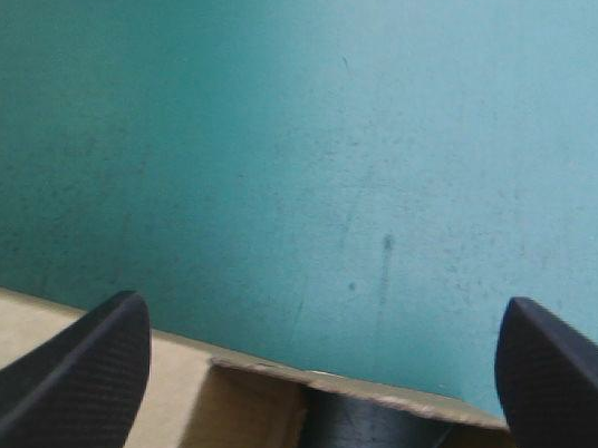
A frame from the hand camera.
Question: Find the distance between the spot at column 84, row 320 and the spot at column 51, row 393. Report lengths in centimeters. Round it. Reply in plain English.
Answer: Around 2 cm, point to point.

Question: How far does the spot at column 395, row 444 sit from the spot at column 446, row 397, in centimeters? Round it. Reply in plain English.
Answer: They're about 4 cm apart.

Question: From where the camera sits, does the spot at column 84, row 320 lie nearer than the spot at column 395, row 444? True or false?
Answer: True.

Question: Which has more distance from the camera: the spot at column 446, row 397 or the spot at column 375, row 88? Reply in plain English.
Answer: It's the spot at column 375, row 88.

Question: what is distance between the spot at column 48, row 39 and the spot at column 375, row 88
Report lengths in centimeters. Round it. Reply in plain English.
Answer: roughly 28 cm

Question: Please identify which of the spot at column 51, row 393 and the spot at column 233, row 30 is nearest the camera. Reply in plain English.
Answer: The spot at column 51, row 393, it seems.

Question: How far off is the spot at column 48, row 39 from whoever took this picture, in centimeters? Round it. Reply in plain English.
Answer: 46 cm or so.

